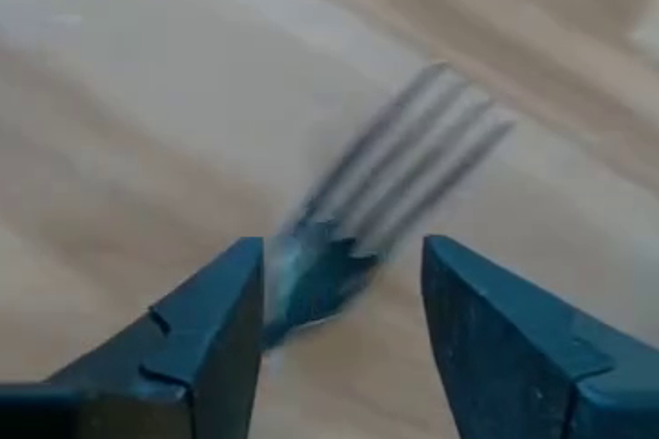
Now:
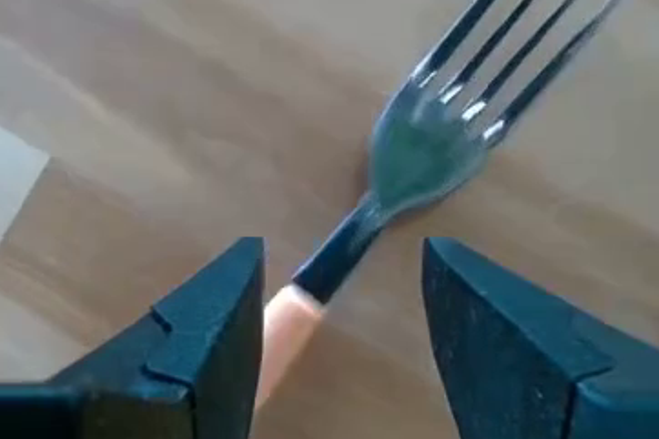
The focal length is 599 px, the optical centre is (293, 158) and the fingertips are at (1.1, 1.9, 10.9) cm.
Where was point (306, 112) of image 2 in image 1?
[203, 229]
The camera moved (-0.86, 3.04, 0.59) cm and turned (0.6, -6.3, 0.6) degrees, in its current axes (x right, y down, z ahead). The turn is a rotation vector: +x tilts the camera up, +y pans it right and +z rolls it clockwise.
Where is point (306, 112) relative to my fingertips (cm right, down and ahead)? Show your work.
Match in image 1: (203, 229)
Lens distortion: small
Corrected for the turn = (203, 229) rotated by (-0.6, 6.3, -0.6) degrees = (270, 235)
Disparity in y = 235 - 112 = 123 px
Pixels from centre = 235 - 158 = 77 px
Depth = (focal length · move down - pixels from centre · move ahead) / disparity = (599 · 3.04 - 77 · 0.59) / 123 = (1820.96 - 45.43) / 123 = 1775.53 / 123 = 14.4 cm
Right of the camera = (x - centre x) · depth / focal length = (306 - 293) · 14.4 / 599 = 0.3 cm
Down from the camera = (y - centre y) · depth / focal length = (112 - 158) · 14.4 / 599 = -1.1 cm
Offset = (right, down, depth) - fingertips = (0.3, -1.1, 14.4) - (1.1, 1.9, 10.9) = (-0.8, -3.0, 3.5) cm
If I closed now, would that point be between the fingertips? no
